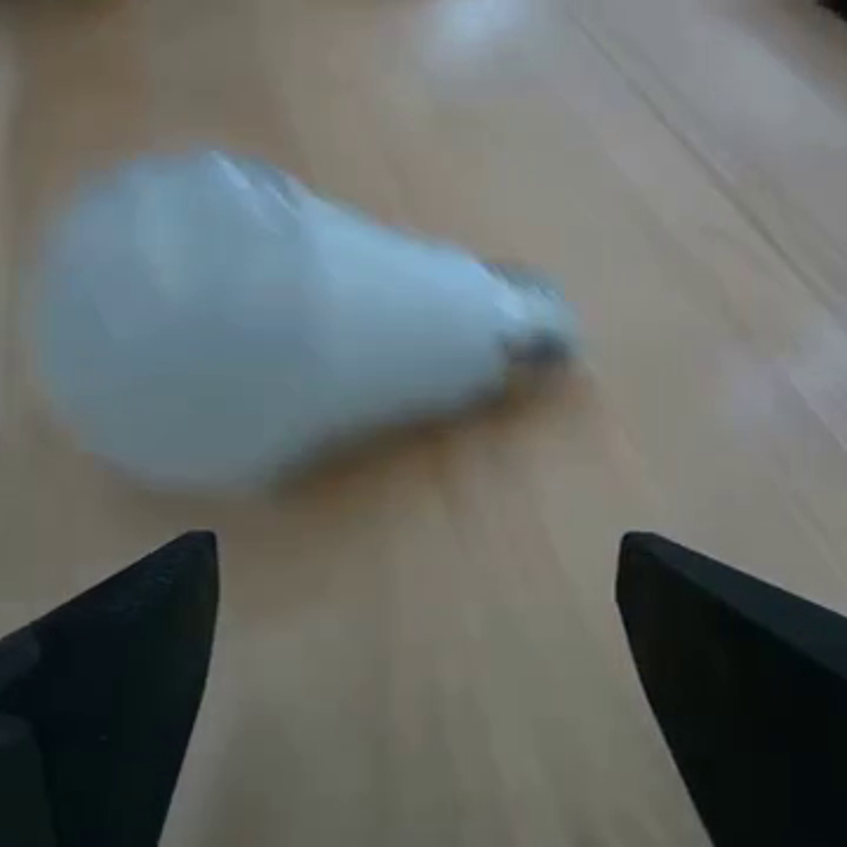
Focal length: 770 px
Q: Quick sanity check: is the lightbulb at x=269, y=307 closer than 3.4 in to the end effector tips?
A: yes
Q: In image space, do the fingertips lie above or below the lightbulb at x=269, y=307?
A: below
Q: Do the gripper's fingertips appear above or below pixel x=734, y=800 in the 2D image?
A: above
